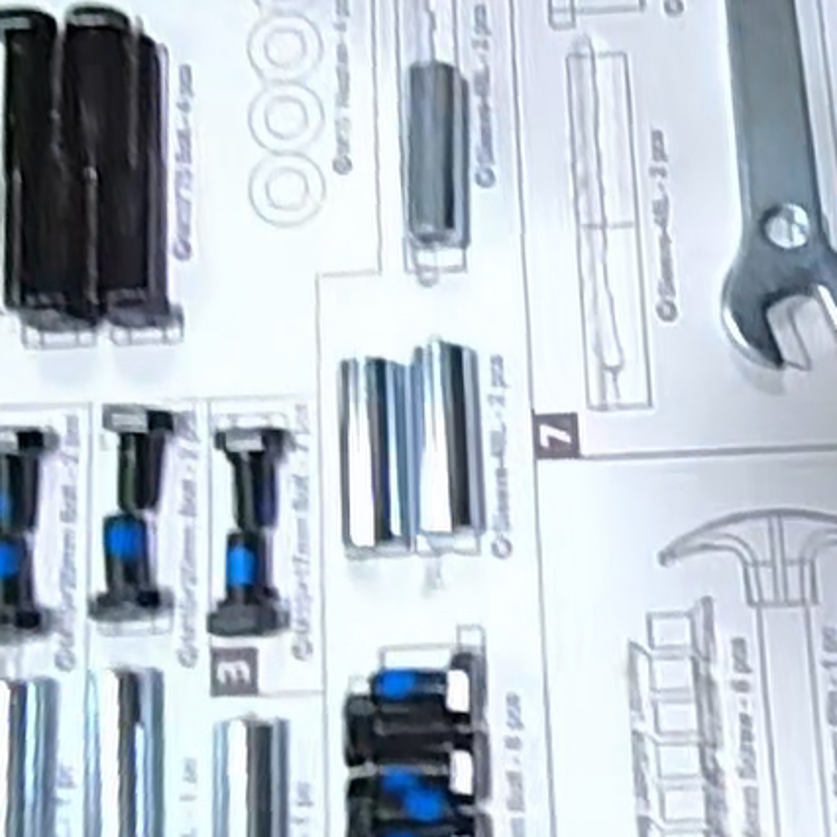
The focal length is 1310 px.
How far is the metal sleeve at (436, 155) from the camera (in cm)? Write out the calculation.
Opposite edges: (436, 61), (436, 249)
Actual size ≈ 5.0 cm
Size in pixels = 249 - 61 = 188 px
Depth = focal length · actual size / size in pixels = 1310 · 5.0 / 188 = 34.8 cm
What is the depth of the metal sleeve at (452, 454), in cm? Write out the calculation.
Opposite edges: (440, 340), (446, 541)
Actual size ≈ 5.1 cm
Size in pixels = √((446 - 440)² + (541 - 340)²) = 201 px
Depth = focal length · actual size / size in pixels = 1310 · 5.1 / 201 = 33.2 cm
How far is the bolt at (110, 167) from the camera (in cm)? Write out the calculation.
Opposite edges: (107, 7), (120, 326)
Actual size ≈ 8.5 cm
Size in pixels = √((120 - 107)² + (326 - 7)²) = 319 px
Depth = focal length · actual size / size in pixels = 1310 · 8.5 / 319 = 34.9 cm
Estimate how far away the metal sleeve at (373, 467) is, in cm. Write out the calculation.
Opposite edges: (375, 358), (380, 550)
Actual size ≈ 4.9 cm
Size in pixels = √((380 - 375)² + (550 - 358)²) = 192 px
Depth = focal length · actual size / size in pixels = 1310 · 4.9 / 192 = 33.4 cm
